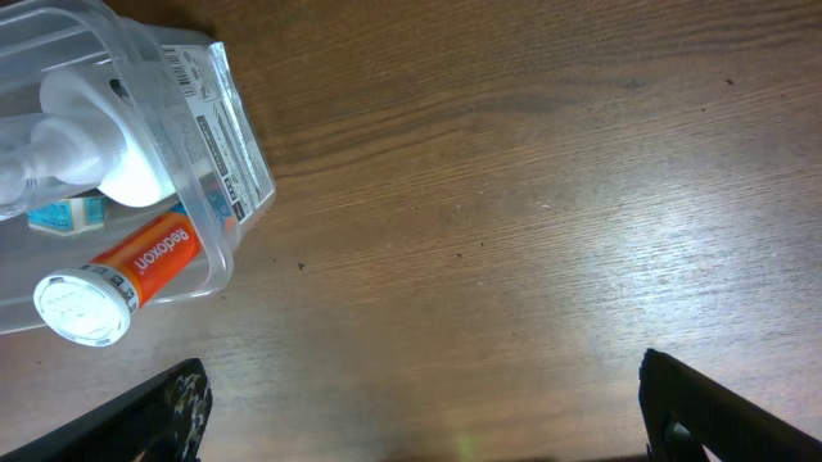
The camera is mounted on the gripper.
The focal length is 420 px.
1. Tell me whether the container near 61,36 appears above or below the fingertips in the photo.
above
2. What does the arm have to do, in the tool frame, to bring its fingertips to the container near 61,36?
left: 14.1 centimetres; up: 7.3 centimetres; forward: 11.1 centimetres
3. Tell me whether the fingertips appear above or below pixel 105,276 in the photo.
below
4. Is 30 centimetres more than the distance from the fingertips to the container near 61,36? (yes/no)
yes
